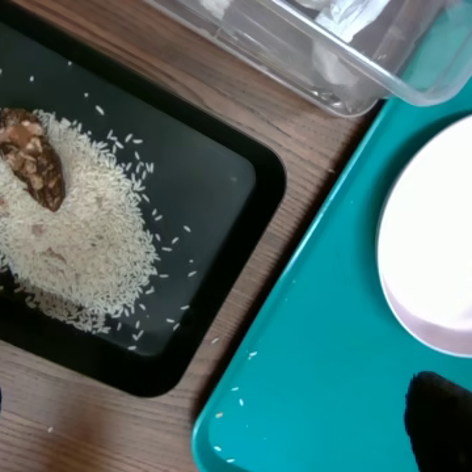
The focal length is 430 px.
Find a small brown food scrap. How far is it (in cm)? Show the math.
Pixel: (26, 151)
Opposite edges: (4, 109), (58, 208)
Size in the image = sqrt((58 - 4)**2 + (208 - 109)**2) = 113 px
Physical size ~ 6.9 cm
Distance from the camera = focal length * physical size / size in the image = 430 * 6.9 / 113 = 26.3 cm
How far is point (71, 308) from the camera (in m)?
0.305
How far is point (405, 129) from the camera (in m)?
0.308
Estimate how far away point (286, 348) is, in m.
0.333
